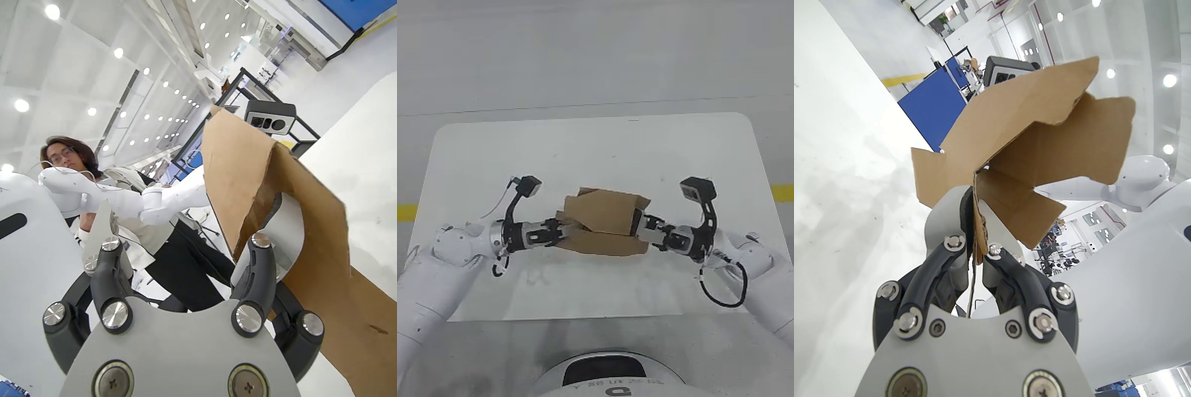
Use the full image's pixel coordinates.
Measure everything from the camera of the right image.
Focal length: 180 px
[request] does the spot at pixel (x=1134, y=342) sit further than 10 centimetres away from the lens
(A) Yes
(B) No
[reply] (A)
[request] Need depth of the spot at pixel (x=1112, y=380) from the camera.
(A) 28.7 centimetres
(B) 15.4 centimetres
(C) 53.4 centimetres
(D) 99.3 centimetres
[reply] (A)
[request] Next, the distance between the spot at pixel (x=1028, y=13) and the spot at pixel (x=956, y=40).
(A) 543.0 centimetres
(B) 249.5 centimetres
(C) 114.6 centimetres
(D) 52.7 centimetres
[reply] (B)
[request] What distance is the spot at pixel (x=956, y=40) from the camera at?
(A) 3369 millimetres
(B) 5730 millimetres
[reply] (B)
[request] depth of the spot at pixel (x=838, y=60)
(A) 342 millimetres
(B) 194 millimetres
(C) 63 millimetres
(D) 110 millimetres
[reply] (A)
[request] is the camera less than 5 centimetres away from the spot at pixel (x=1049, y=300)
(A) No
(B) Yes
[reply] (A)
